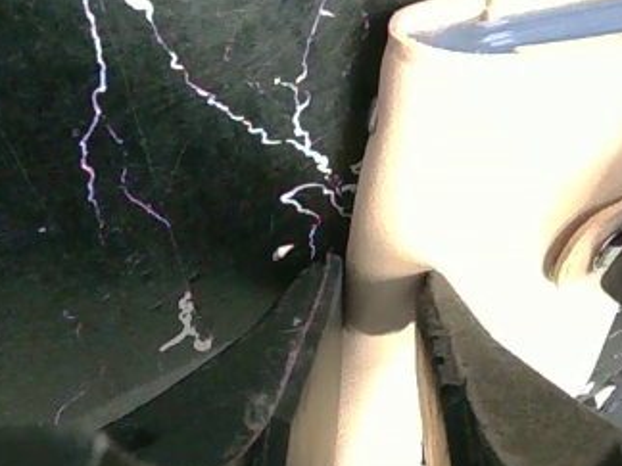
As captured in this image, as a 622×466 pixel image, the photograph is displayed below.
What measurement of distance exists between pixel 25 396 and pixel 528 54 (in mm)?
91

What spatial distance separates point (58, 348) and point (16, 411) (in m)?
0.012

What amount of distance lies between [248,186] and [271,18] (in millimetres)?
28

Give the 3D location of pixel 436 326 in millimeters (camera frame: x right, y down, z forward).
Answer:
(17, 13, 112)

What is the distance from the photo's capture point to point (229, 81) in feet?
0.369

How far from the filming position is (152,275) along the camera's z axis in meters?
0.127

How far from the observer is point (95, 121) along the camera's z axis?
0.346 feet

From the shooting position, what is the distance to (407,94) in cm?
12.0

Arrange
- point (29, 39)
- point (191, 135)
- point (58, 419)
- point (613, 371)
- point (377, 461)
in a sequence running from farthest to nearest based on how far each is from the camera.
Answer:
1. point (613, 371)
2. point (377, 461)
3. point (58, 419)
4. point (191, 135)
5. point (29, 39)

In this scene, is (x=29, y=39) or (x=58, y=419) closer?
(x=29, y=39)

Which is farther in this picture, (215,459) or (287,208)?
(287,208)

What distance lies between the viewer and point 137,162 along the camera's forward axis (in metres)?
0.113

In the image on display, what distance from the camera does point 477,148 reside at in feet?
0.424

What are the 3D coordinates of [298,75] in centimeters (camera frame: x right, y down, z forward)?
(-0.2, -2.3, 11.8)

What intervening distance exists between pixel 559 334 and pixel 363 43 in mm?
89

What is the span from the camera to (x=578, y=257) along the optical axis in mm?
158

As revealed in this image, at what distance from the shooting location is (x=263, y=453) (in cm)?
7.3

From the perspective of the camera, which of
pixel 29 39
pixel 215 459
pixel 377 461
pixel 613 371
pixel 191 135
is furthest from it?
pixel 613 371

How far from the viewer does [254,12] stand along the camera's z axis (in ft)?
0.352

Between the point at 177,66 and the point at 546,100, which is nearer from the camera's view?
the point at 177,66

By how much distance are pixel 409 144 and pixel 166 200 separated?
0.120ft

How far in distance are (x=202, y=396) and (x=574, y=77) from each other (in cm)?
7.9

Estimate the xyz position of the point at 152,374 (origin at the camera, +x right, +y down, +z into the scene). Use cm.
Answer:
(-2.6, 2.3, 14.2)
